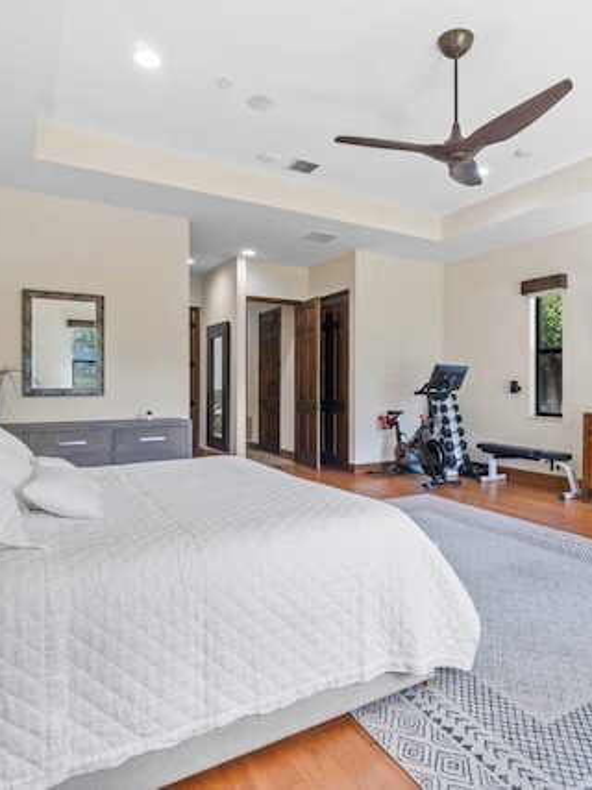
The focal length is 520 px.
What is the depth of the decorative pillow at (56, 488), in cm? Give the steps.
Edges: (23, 485), (102, 515)
Real size: about 31.0 cm
Size in the image = sqrt((102 - 23)^2 + (515 - 485)^2) = 85 px
Distance from the camera = focal length * real size / size in the image = 520 * 31.0 / 85 = 189.6 cm
